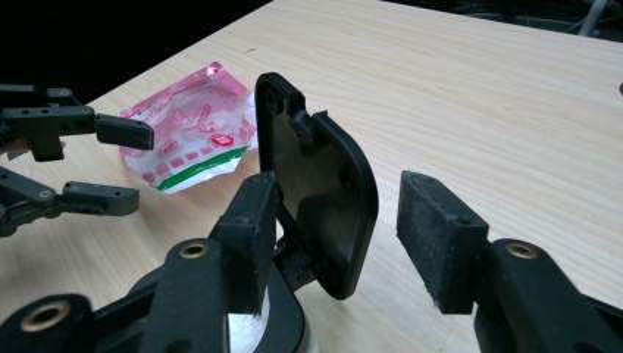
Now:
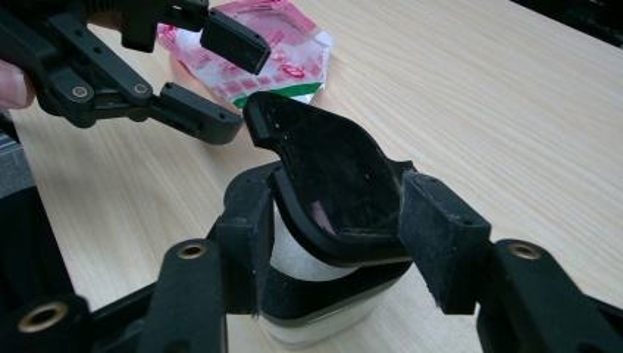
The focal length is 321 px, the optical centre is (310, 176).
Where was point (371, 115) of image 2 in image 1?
hidden
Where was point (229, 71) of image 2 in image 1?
[162, 154]
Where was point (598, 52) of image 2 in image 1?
[533, 41]
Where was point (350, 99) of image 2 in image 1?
hidden
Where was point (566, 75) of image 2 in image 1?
[503, 72]
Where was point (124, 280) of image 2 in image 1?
out of view
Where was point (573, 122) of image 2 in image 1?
[516, 119]
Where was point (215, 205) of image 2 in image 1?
hidden
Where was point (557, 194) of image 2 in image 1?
[507, 202]
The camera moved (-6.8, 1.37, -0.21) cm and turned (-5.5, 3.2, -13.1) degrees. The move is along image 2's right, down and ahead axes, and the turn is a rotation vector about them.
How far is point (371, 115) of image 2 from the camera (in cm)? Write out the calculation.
Match in image 1: hidden, so can't triangulate
Depth by eye ≈ 30.2 cm
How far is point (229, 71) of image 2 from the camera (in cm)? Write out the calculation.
Match in image 1: (162, 154)
Lens distortion: small
Without the rotation = (162, 154) rotated by (5.5, -3.2, 13.1) degrees = (150, 85)
Disparity in x = 150 - 229 = -79 px
Pixels from centre = 150 - 310 = -160 px
Depth = (focal length × move right - pixels from centre × move ahead) / disparity = (321 × (-6.8) - (-160) × (-0.21)) / (-79) = (-2182.8 - 33.6) / (-79) = -2216.4 / (-79) = 28.1 cm
